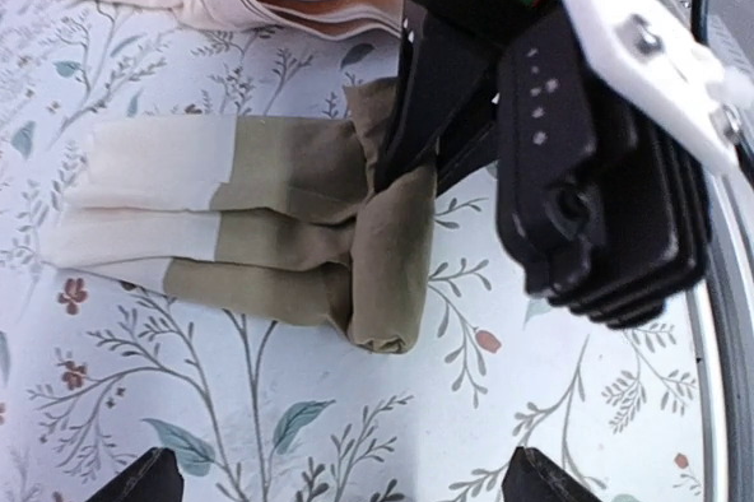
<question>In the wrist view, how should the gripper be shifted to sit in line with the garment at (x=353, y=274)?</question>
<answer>Needs 0.3 cm to the right and 2.0 cm up to point at the garment at (x=353, y=274).</answer>
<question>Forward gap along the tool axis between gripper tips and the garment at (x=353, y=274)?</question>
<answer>6.5 cm more.</answer>
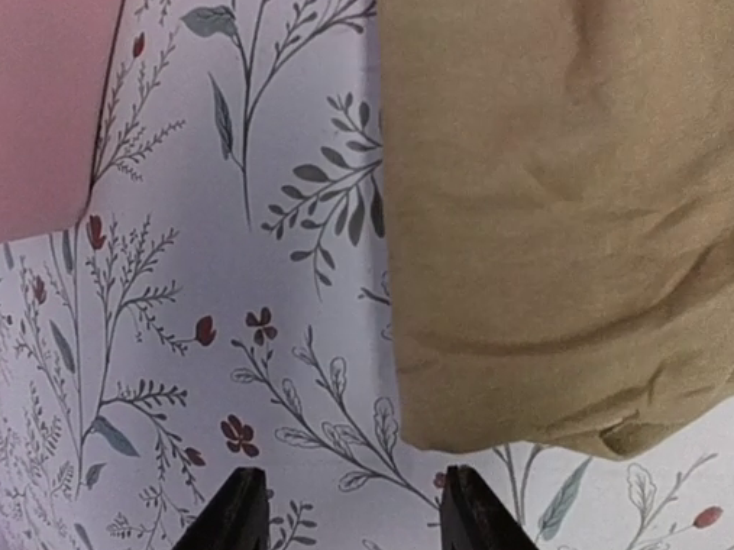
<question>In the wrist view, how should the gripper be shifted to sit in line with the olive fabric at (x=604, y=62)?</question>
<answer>Needs 5.4 cm to the right and 8.2 cm up to point at the olive fabric at (x=604, y=62).</answer>
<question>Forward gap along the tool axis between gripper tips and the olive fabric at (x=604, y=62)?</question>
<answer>3.9 cm more.</answer>
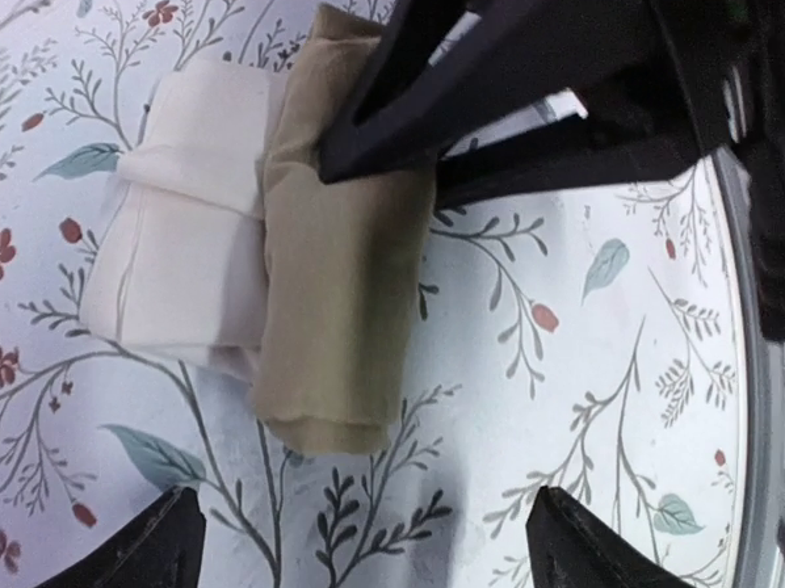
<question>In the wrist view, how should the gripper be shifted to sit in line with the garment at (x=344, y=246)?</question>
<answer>Needs 0.4 cm to the left and 5.7 cm up to point at the garment at (x=344, y=246).</answer>
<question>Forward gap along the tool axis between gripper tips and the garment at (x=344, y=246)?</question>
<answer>2.0 cm more.</answer>
